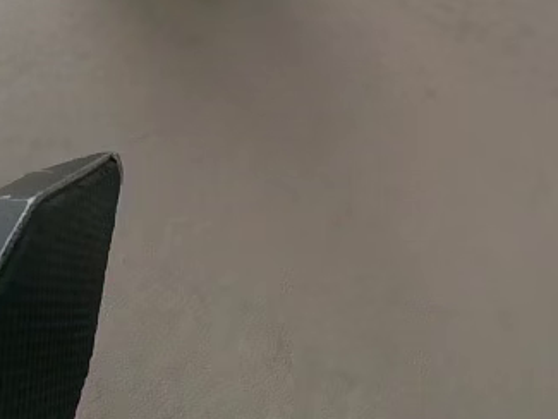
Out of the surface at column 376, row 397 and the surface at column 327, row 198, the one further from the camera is the surface at column 327, row 198.
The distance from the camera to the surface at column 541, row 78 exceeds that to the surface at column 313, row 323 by 6.5 cm.
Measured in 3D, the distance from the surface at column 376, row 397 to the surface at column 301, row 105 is 7.7 cm.
